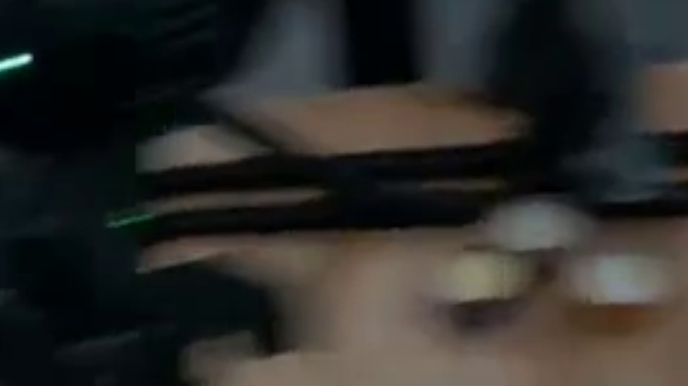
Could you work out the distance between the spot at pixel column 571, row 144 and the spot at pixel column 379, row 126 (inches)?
about 7.8 inches

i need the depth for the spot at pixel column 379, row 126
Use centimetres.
about 80.2 centimetres

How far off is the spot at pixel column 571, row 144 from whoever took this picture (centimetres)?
about 66.1 centimetres

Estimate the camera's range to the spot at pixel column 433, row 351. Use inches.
about 24.7 inches

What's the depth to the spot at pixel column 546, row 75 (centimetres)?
about 60.9 centimetres

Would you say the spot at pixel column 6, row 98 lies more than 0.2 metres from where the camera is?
yes

